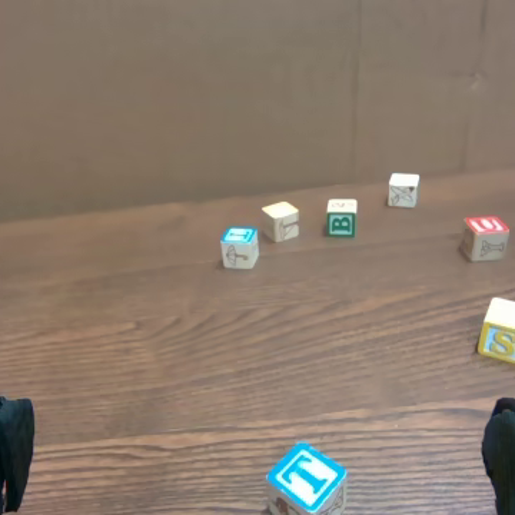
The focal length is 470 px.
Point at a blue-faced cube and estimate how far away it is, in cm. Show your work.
Position in the image: (305, 479)
Endpoints: (268, 478), (345, 478)
Span in pixels = 345 - 268 = 77 px
Actual span ≈ 3.8 cm
Distance from the camera = focal length × actual span / span in pixels = 470 × 3.8 / 77 = 23.2 cm
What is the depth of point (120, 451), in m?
0.291
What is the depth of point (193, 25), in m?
0.538
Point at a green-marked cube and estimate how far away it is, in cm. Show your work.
Position in the image: (341, 206)
Endpoints: (341, 199), (341, 236)
Span in pixels = 236 - 199 = 37 px
Actual span ≈ 4.0 cm
Distance from the camera = focal length × actual span / span in pixels = 470 × 4.0 / 37 = 50.8 cm
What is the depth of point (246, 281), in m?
0.444
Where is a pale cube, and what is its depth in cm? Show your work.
Position in the image: (484, 243)
Endpoints: (484, 216), (484, 261)
Span in pixels = 261 - 216 = 45 px
Actual span ≈ 4.1 cm
Distance from the camera = focal length × actual span / span in pixels = 470 × 4.1 / 45 = 42.8 cm
